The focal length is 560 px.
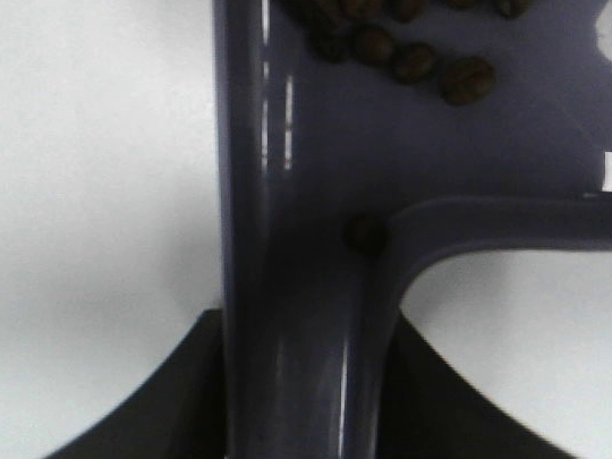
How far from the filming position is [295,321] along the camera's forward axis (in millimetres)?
120

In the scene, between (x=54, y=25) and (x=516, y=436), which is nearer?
(x=516, y=436)

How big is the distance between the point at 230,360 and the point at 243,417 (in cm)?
1.4

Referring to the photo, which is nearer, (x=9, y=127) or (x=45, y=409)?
(x=9, y=127)

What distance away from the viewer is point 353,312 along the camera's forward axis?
12.1 centimetres

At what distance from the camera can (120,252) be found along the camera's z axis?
4.51 inches

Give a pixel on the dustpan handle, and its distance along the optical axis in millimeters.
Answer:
(297, 330), 121 millimeters

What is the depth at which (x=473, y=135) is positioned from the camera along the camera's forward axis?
0.112m

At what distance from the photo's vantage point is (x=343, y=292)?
0.392 ft

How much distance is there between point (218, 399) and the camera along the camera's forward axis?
10.6cm

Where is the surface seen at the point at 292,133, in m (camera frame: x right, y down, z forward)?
(-0.003, -0.019, 0.110)

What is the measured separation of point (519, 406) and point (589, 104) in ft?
0.215

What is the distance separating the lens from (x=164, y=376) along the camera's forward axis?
3.57 inches

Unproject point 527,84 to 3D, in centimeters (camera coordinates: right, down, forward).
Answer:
(4.3, -2.8, 10.9)

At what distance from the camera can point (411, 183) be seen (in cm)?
11.4

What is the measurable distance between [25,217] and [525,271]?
10.1cm

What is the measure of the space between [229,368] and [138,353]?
2.0 cm
